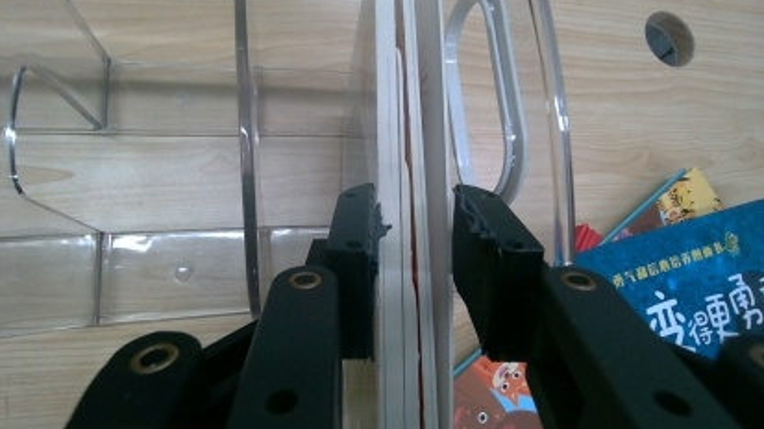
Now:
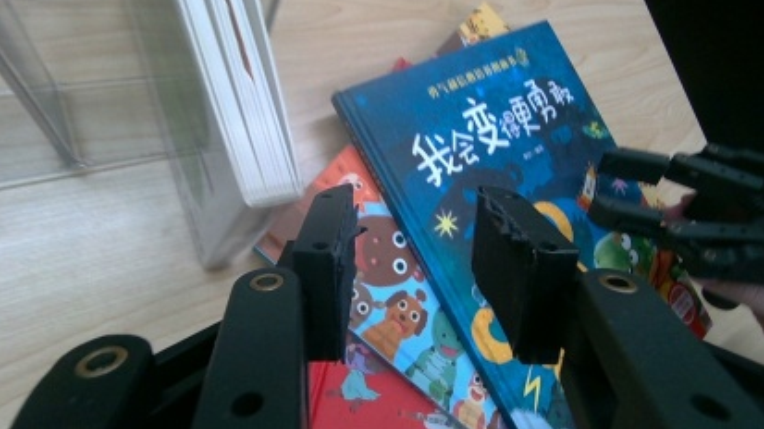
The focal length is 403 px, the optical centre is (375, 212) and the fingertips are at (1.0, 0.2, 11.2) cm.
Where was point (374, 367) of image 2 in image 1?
out of view
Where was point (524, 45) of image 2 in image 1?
[738, 229]
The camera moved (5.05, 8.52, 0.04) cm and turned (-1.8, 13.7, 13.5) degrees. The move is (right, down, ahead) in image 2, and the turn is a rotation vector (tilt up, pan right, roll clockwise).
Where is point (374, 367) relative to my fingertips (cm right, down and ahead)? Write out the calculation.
In image 1: out of view, so can't triangulate
Depth ≈ 22.6 cm
Right of the camera = (x - centre x) * depth / focal length = (374 - 375) * 22.6 / 403 = -0.1 cm
Down from the camera = (y - centre y) * depth / focal length = (367 - 212) * 22.6 / 403 = 8.7 cm
Offset = (right, down, depth) - fingertips = (-0.1, 8.7, 22.6) - (1.0, 0.2, 11.2) = (-1.1, 8.5, 11.4) cm
Between the fingers? no
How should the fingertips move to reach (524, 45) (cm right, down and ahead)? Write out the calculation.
In image 1: (738, 229)
Lens distortion: small
With the camera's turn undone = (738, 229) rotated by (1.8, -13.7, -13.5) degrees = (587, 153)
Disparity in y = 153 - 45 = 108 px
Pixels from centre = 153 - 212 = -59 px
Depth = (focal length * move down - pixels from centre * move ahead) / disparity = (403 * 8.52 - (-59) * 0.04) / 108 = (3433.56 - (-2.36)) / 108 = 3435.92 / 108 = 31.8 cm
Right of the camera ≈ 11.9 cm
Down from the camera ≈ -13.3 cm
Offset = (right, down, depth) - fingertips = (11.9, -13.3, 31.8) - (1.0, 0.2, 11.2) = (10.9, -13.5, 20.6) cm
Between the fingers? no
